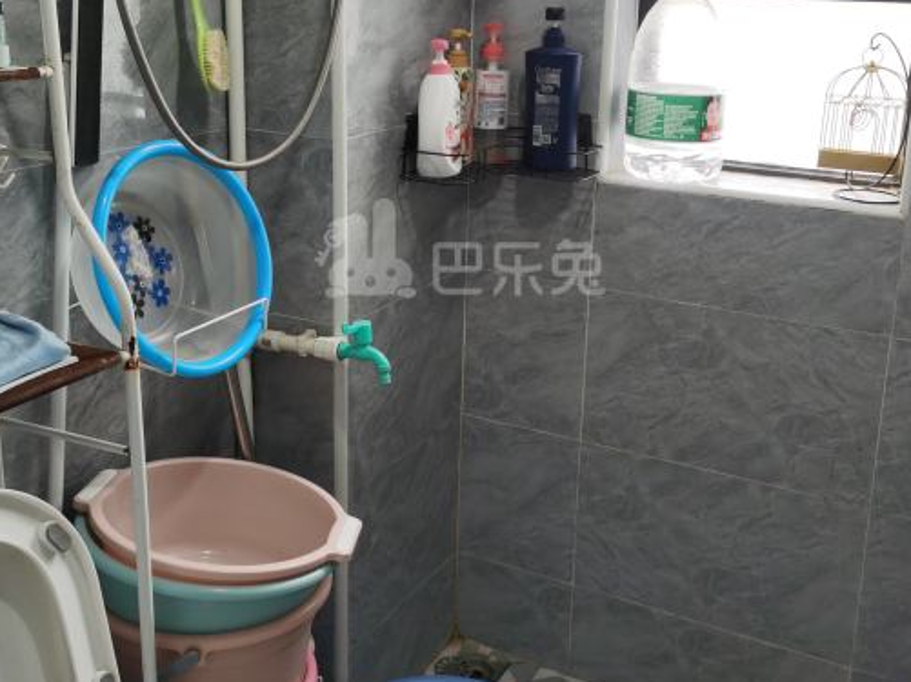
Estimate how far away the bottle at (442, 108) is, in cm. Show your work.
Edge pixels: (441, 38), (439, 178)
Actual size ≈ 23.1 cm
Size in pixels = √((441 − 439)² + (178 − 38)²) = 140 px
Focal length ≈ 1140 px
Distance = focal length × actual size / size in pixels = 1140 × 23.1 / 140 = 188.1 cm
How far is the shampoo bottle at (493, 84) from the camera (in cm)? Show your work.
Edge pixels: (493, 22), (490, 164)
Actual size ≈ 24.6 cm
Size in pixels = √((493 − 490)² + (164 − 22)²) = 142 px
Distance = focal length × actual size / size in pixels = 1140 × 24.6 / 142 = 197.5 cm
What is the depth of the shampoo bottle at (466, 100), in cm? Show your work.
Edge pixels: (458, 28), (468, 162)
Actual size ≈ 23.3 cm
Size in pixels = √((468 − 458)² + (162 − 28)²) = 134 px
Distance = focal length × actual size / size in pixels = 1140 × 23.3 / 134 = 198.2 cm
